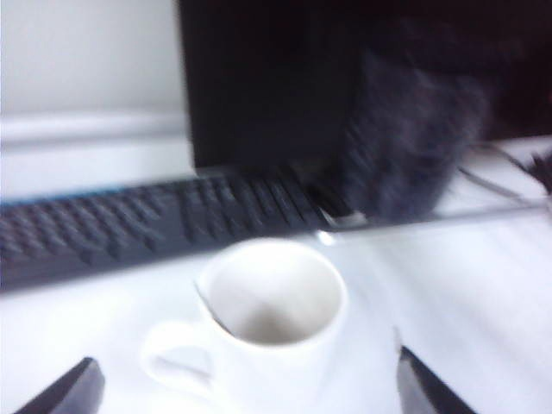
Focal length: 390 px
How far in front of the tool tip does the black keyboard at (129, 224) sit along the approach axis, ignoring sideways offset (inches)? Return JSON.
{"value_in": 11.4}
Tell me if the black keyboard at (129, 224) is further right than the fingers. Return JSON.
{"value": false}
